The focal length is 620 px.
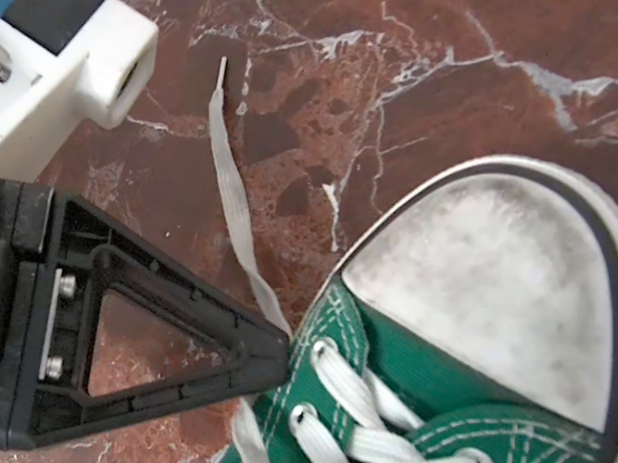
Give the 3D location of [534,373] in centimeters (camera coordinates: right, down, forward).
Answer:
(5.0, 3.2, 16.6)

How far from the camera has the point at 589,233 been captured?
17.5 cm

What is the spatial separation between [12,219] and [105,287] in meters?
0.037

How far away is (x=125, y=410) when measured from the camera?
6.46 inches

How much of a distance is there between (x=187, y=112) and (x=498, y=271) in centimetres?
17.3

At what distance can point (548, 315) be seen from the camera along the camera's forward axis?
16.9 centimetres

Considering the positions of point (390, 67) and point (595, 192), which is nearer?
point (595, 192)

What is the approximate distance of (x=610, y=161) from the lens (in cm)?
21.7

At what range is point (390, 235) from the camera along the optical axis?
0.623ft

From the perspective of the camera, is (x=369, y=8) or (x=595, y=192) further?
(x=369, y=8)

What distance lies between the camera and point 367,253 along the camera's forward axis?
0.630 feet

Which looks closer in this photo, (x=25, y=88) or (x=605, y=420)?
(x=605, y=420)

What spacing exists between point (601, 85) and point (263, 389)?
13.9 cm

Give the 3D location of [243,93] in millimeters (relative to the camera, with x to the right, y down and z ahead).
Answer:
(-32, -58, 287)

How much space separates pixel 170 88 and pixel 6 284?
186 mm

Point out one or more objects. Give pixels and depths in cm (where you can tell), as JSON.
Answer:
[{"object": "long white flat laces", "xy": [359, 429]}, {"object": "white rubber toe cap", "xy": [511, 284], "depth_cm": 17.3}]

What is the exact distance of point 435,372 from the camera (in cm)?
17.3

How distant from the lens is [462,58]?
0.819 ft
